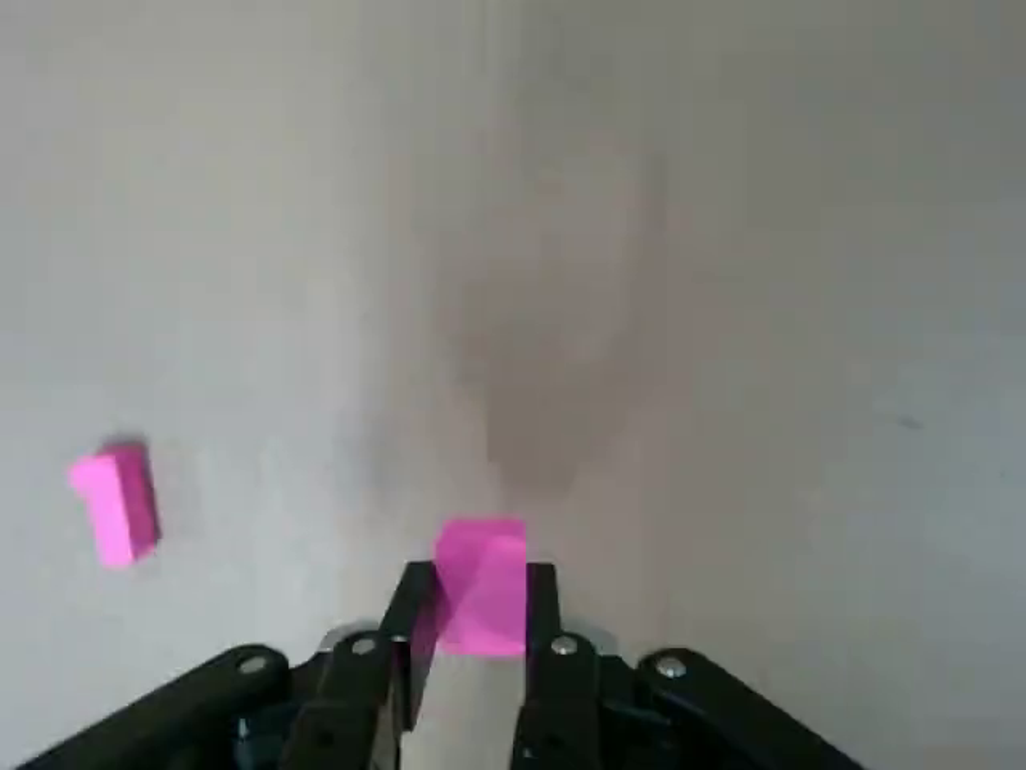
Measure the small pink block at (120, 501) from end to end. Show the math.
Physical size ≈ 3.8 cm
Endpoints: (102, 453), (142, 556)
Apparent size = sqrt((142 - 102)^2 + (556 - 453)^2) = 110 px
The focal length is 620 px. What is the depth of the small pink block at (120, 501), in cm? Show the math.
Depth = focal length * physical size / apparent size = 620 * 3.8 / 110 = 21.4 cm
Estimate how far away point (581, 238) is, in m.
0.19
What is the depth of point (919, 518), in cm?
20.2
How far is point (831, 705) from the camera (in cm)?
21.7
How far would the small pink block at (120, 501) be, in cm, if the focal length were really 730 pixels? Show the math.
Depth = focal length * physical size / apparent size = 730 * 3.8 / 110 = 25.2 cm
